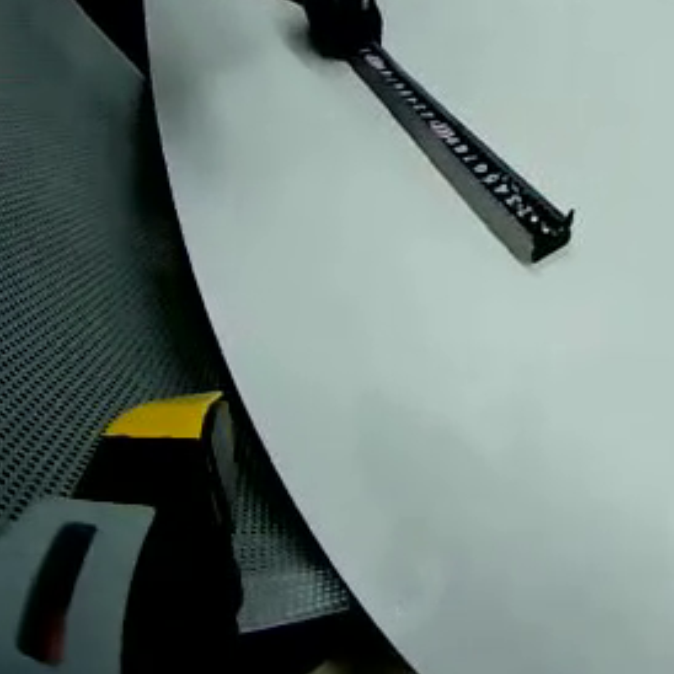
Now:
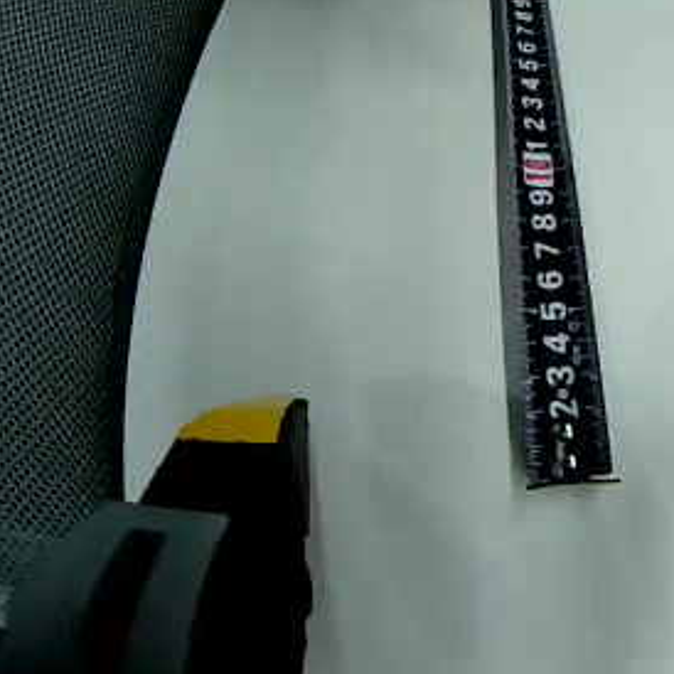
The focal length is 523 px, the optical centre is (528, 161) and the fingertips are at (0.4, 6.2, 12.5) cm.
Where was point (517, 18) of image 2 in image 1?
[384, 76]
